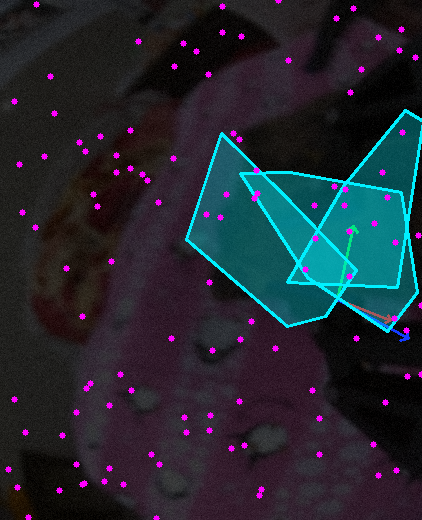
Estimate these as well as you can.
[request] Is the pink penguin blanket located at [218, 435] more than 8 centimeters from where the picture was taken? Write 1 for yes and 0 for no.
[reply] 1
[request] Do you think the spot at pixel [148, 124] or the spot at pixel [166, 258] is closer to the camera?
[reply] the spot at pixel [166, 258]
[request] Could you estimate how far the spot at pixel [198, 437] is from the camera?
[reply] 17.7 centimeters
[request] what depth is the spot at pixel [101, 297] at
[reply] 37.4 centimeters
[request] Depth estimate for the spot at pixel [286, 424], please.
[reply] 14.4 centimeters
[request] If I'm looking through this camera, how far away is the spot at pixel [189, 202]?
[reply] 29.5 centimeters
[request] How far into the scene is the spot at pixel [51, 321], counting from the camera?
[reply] 58.8 centimeters
